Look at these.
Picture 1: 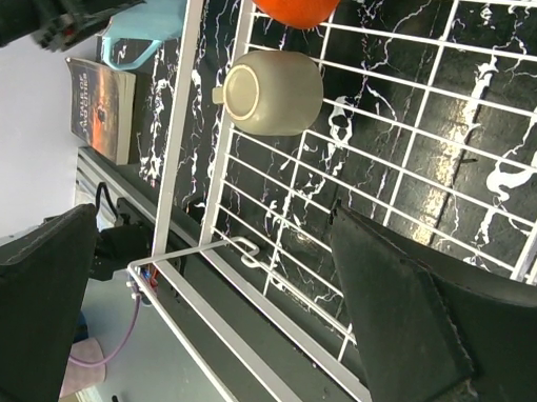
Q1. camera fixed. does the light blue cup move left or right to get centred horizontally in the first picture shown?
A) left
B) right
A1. B)

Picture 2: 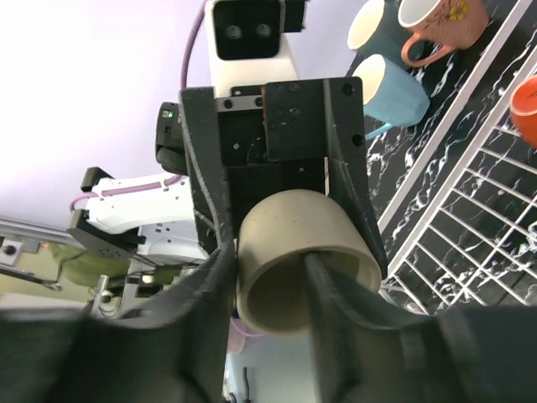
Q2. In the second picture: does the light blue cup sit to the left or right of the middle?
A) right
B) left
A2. A)

